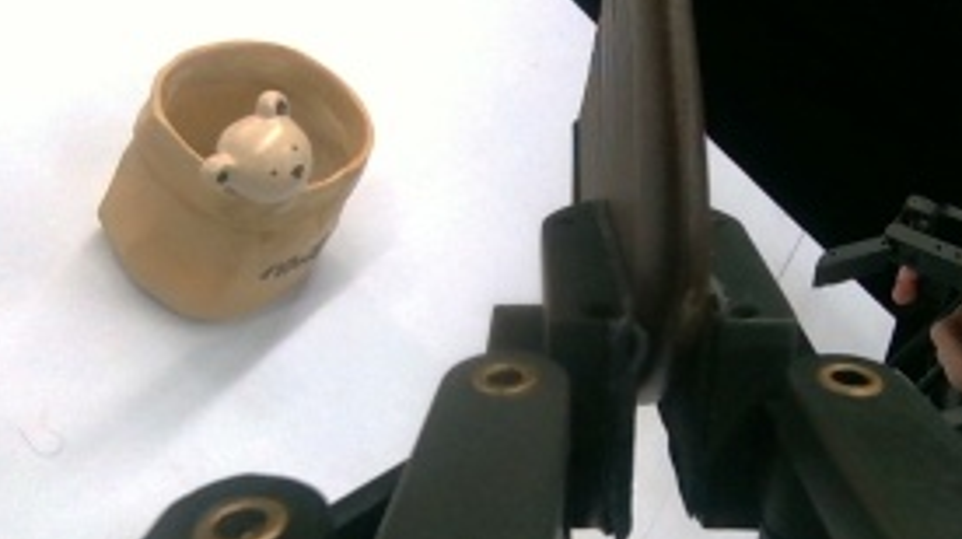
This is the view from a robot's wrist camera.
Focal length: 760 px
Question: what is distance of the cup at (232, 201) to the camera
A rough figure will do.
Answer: Maybe 24cm.

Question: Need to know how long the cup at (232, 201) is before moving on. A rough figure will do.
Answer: 11cm or so.

